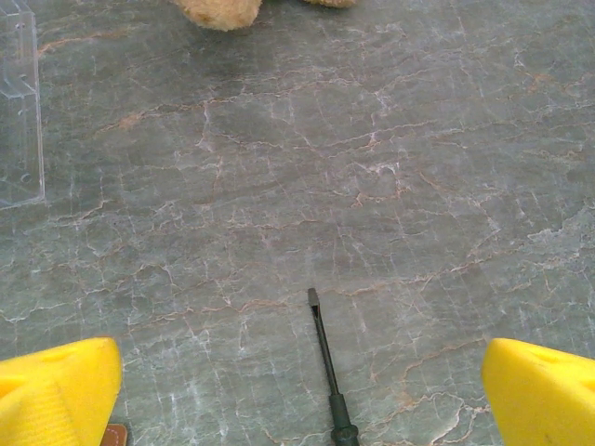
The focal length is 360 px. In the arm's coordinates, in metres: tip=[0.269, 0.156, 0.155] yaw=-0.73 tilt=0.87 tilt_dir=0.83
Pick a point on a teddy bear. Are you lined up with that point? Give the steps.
Teddy bear: at (207, 16)
Where the gripper would land if lowered straight down: (299, 369)
Offset right in the picture: about -0.060 m
Offset up in the picture: about 0.213 m
Picture right, in the arm's axes = (cos(yaw), sin(yaw)) = (cos(-0.73), sin(-0.73)) = (0.745, -0.667)
Picture up, in the arm's axes = (-sin(yaw), cos(yaw)) = (0.667, 0.745)
Move = offset right * picture right + offset up * picture up = -0.060 * (0.745, -0.667) + 0.213 * (0.667, 0.745) = (0.097, 0.199) m
Goal = tip + move = (0.269, 0.156) + (0.097, 0.199) = (0.366, 0.355) m
Length of the move = sqrt(0.097^2 + 0.199^2) = 0.221 m
Lined up (within 0.02 m)? 0.221 >= 0.02, so no
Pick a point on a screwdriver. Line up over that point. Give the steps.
Screwdriver: at (341, 422)
Where the gripper would land if lowered straight down: (299, 369)
Offset right in the picture: about 0.024 m
Offset up in the picture: about -0.028 m
Picture right, in the arm's axes = (cos(yaw), sin(yaw)) = (cos(-0.73), sin(-0.73)) = (0.745, -0.667)
Picture up, in the arm's axes = (-sin(yaw), cos(yaw)) = (0.667, 0.745)
Move = offset right * picture right + offset up * picture up = 0.024 * (0.745, -0.667) + (-0.028) * (0.667, 0.745) = (-0.001, -0.037) m
Goal = tip + move = (0.269, 0.156) + (-0.001, -0.037) = (0.268, 0.119) m
Length of the move = sqrt((-0.001)^2 + (-0.037)^2) = 0.037 m
Lined up before the move (within 0.02 m)? 0.037 >= 0.02, so no
